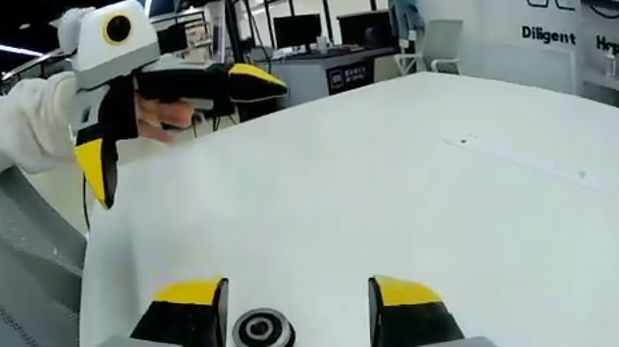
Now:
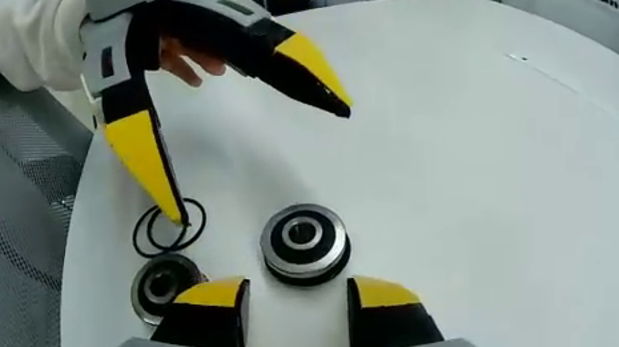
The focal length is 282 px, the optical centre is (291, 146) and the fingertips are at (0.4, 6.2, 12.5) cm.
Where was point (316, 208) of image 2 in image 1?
[269, 310]
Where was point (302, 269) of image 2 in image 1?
out of view
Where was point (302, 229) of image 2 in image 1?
[260, 325]
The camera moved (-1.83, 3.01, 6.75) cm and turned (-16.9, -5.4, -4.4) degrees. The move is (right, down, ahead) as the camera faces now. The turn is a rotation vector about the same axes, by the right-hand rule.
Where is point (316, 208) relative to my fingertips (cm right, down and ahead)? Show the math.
Match in image 1: (269, 310)
Lens distortion: too large to triangulate
Depth by eye ≈ 14.0 cm
Right of the camera = (x − centre x) × depth ÷ focal length = (316 − 291) × 14.0 ÷ 282 = 1.2 cm
Down from the camera = (y − centre y) × depth ÷ focal length = (208 − 146) × 14.0 ÷ 282 = 3.1 cm
From the fingertips = (right, down, depth) − fingertips = (1.2, 3.1, 14.0) − (0.4, 6.2, 12.5) = (0.8, -3.1, 1.5) cm
Between the fingers? no
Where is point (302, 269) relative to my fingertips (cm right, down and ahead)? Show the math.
Match in image 1: out of view, so can't triangulate
Depth by eye ≈ 11.6 cm
Right of the camera ≈ 0.4 cm
Down from the camera ≈ 5.4 cm
From the fingertips = (right, down, depth) − fingertips = (0.4, 5.4, 11.6) − (0.4, 6.2, 12.5) = (0.0, -0.8, -0.9) cm
Between the fingers? yes
